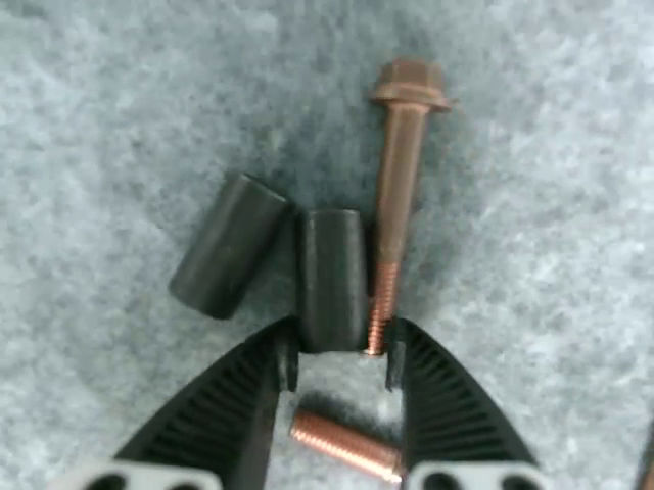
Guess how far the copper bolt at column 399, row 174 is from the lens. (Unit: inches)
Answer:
4.5 in
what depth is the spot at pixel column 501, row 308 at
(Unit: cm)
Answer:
12.8 cm
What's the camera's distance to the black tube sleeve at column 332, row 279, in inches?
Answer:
4.2 in
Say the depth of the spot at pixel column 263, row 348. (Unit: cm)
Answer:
10.7 cm
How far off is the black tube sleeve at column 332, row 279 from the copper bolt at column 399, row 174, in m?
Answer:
0.031 m
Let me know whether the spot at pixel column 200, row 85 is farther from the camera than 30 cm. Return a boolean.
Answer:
false
